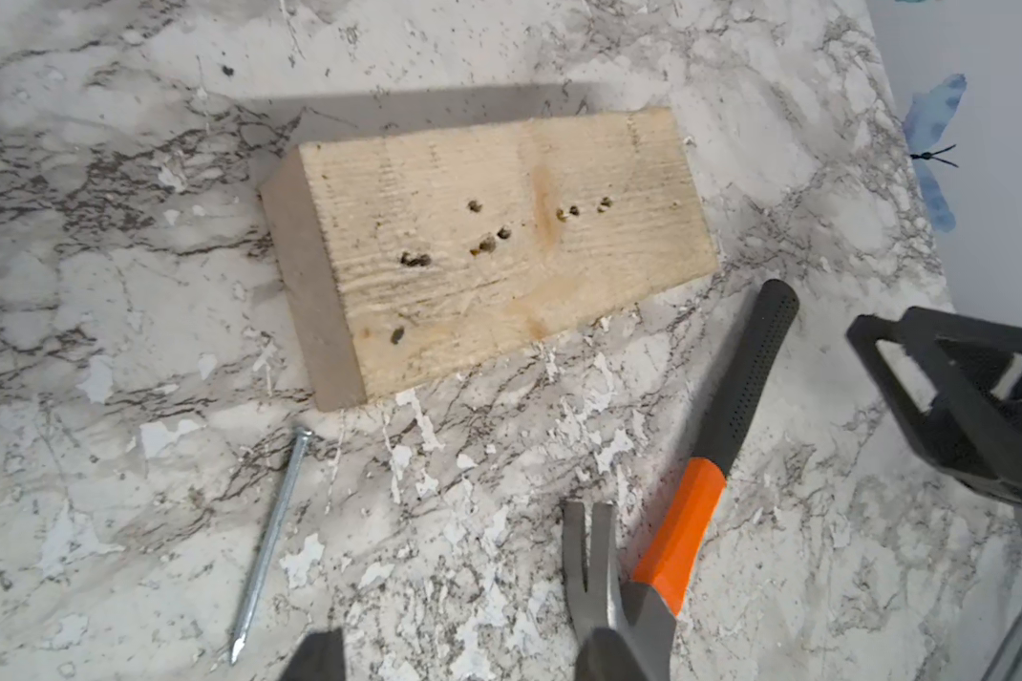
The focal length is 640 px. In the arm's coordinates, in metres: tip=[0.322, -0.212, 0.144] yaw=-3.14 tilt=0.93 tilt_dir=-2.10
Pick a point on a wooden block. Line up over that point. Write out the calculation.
Wooden block: at (456, 244)
Going straight down, the gripper lands at: (210, 576)
Gap right in the picture: about 0.062 m
Gap up in the picture: about 0.101 m
Picture right, in the arm's axes = (cos(yaw), sin(yaw)) = (cos(-3.14), sin(-3.14)) = (-1.000, -0.002)
Picture up, in the arm's axes = (-sin(yaw), cos(yaw)) = (0.002, -1.000)
Move = gap right * picture right + gap up * picture up = 0.062 * (-1.000, -0.002) + 0.101 * (0.002, -1.000) = (-0.062, -0.101) m
New position = tip + move = (0.322, -0.212) + (-0.062, -0.101) = (0.260, -0.313) m
Distance to move = sqrt((-0.062)^2 + (-0.101)^2) = 0.119 m
Lined up to begin with (within 0.02 m)? 0.119 >= 0.02, so no
